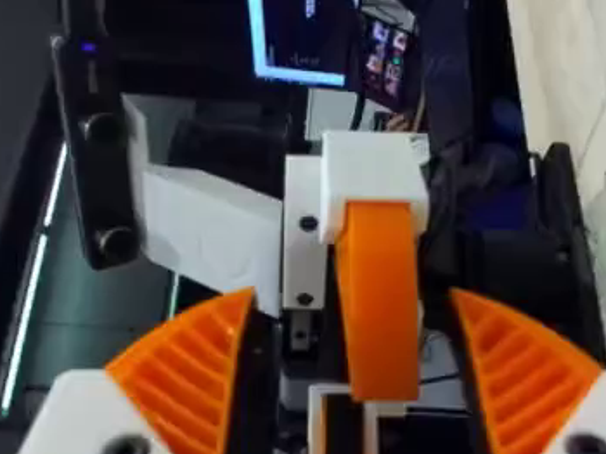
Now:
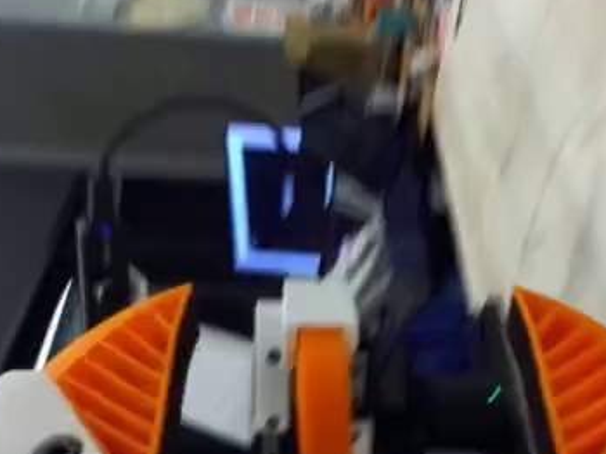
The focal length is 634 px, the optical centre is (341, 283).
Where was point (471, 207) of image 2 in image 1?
[539, 25]
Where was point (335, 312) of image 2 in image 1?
[397, 186]
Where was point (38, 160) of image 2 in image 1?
out of view
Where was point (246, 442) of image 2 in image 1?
[273, 316]
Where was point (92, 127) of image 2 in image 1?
out of view
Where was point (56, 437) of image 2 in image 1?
on the gripper
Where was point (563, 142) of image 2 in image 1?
out of view
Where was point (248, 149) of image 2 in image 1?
out of view
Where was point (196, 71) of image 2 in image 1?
out of view
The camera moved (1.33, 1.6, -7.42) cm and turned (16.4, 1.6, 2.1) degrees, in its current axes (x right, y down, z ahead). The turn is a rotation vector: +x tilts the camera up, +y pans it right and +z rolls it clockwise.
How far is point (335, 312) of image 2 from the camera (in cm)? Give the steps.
Match in image 1: (397, 186)
Lens distortion: small
Corrected for the turn = (397, 186) rotated by (-16.4, -1.6, -2.1) degrees = (379, 367)
Disparity in y = 367 - 312 = 55 px
Pixels from centre = 367 - 283 = 84 px
Depth = (focal length * move down - pixels from centre * move ahead) / disparity = (634 * 1.6 - 84 * (-7.42)) / 55 = (1014.4 - (-623.28)) / 55 = 1637.68 / 55 = 29.8 cm
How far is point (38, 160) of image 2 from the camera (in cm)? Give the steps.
Match in image 1: out of view, so can't triangulate
Depth ~ 259.8 cm
